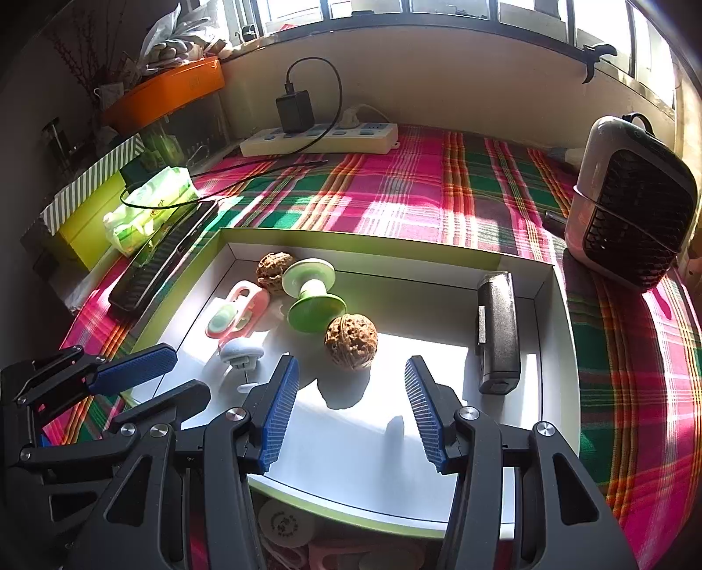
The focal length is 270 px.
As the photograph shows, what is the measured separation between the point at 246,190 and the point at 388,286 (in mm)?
240

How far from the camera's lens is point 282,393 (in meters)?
0.090

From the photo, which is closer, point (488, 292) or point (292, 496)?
point (292, 496)

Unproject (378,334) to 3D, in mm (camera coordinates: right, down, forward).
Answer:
(18, 24, 158)

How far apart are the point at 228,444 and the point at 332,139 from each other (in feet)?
1.229

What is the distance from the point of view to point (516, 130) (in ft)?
1.082

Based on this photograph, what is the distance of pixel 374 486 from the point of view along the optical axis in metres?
0.106

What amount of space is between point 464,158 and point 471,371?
295mm

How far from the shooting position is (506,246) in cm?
19.4

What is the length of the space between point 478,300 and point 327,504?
138 millimetres

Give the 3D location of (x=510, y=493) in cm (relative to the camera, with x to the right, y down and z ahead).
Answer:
(8.1, 10.0, 9.0)

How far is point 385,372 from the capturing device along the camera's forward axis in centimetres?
14.3

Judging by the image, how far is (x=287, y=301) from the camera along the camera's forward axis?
182 mm

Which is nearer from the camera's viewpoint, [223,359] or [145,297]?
[223,359]

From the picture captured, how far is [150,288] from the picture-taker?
0.206 meters

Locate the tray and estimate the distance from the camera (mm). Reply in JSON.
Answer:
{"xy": [557, 333], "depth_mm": 116}

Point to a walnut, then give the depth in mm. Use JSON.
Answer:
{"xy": [351, 342], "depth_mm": 134}

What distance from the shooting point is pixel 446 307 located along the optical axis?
16.3 cm
